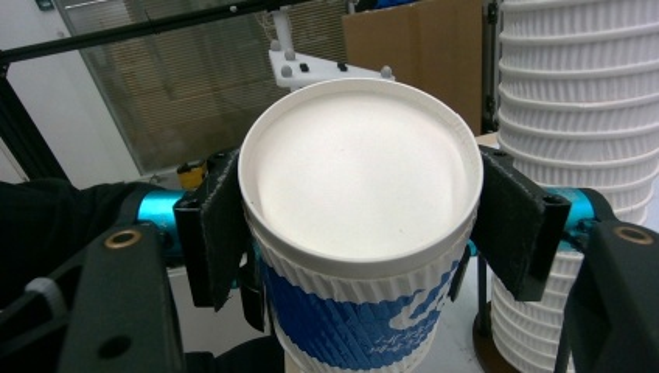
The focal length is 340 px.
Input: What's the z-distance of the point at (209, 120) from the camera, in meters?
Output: About 2.611 meters.
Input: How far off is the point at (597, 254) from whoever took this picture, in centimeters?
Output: Roughly 6.5 centimeters.
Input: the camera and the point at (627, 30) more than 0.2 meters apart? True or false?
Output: false
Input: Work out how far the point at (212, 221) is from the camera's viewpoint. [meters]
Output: About 0.079 meters.
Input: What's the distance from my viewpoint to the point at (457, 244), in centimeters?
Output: I'd say 8.0 centimeters.
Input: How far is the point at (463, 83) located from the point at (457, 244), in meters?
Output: 2.063 meters
